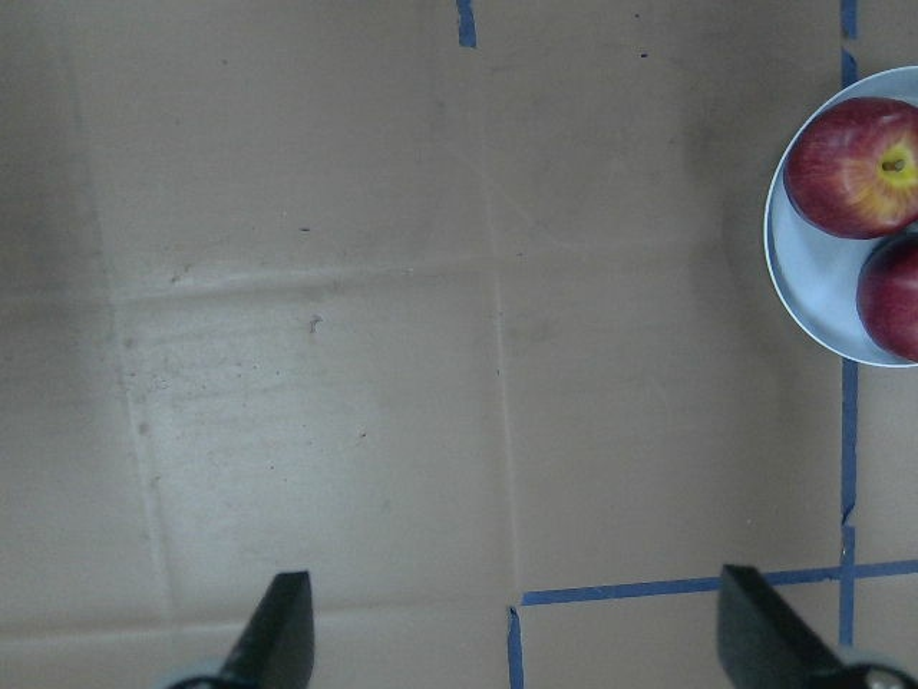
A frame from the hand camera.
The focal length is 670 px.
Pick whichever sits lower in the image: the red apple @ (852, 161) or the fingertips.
The fingertips are lower in the image.
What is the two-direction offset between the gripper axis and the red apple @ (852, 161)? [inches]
The sideways and vertical offset from the gripper's axis to the red apple @ (852, 161) is 7.8 in right and 5.3 in up.
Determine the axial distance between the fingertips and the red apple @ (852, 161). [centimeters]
The along-axis distance from the fingertips to the red apple @ (852, 161) works out to 21.4 cm.
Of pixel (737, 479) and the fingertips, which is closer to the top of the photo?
Pixel (737, 479) is nearer the top of the photo than the fingertips.
